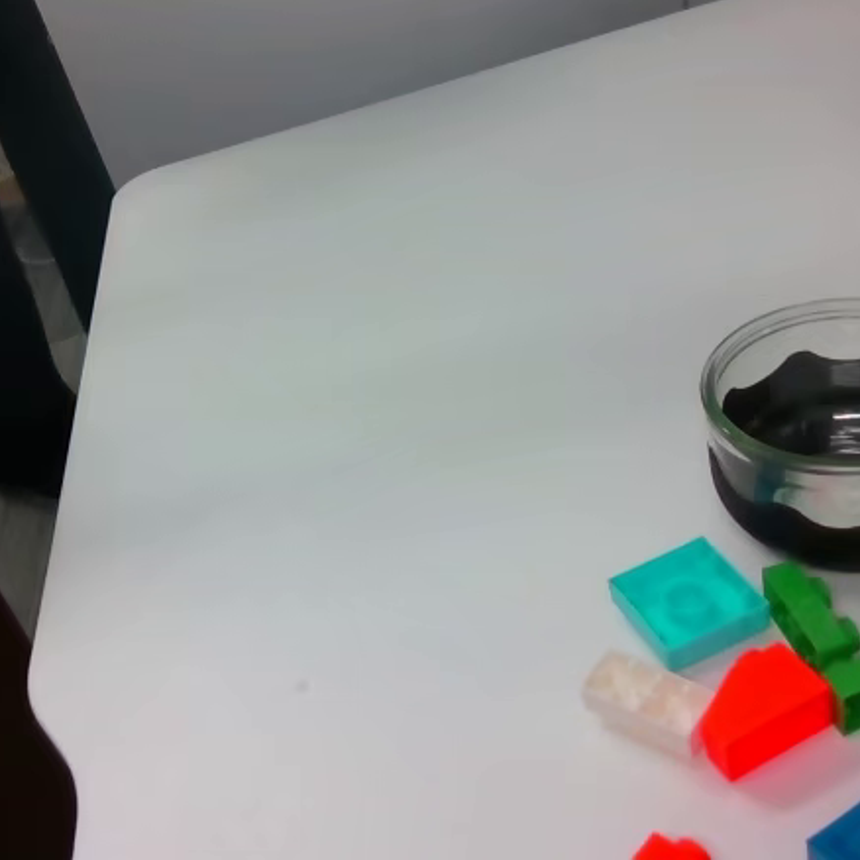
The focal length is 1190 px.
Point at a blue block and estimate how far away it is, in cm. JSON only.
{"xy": [688, 599], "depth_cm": 33.4}
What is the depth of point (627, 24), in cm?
72.9
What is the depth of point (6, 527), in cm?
163.6
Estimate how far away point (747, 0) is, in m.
0.656
